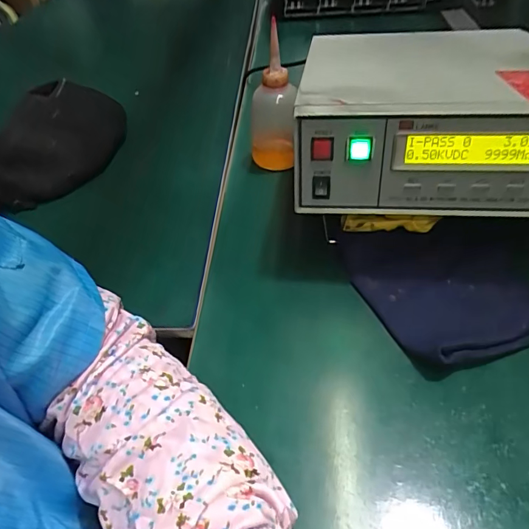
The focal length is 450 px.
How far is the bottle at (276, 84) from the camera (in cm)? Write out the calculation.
Edges: (274, 16), (268, 171)
Actual size ≈ 18.9 cm
Size in the image = √((274 − 268)² + (171 − 16)²) = 155 px
Depth = focal length × actual size ÷ size in the image = 450 × 18.9 ÷ 155 = 54.9 cm
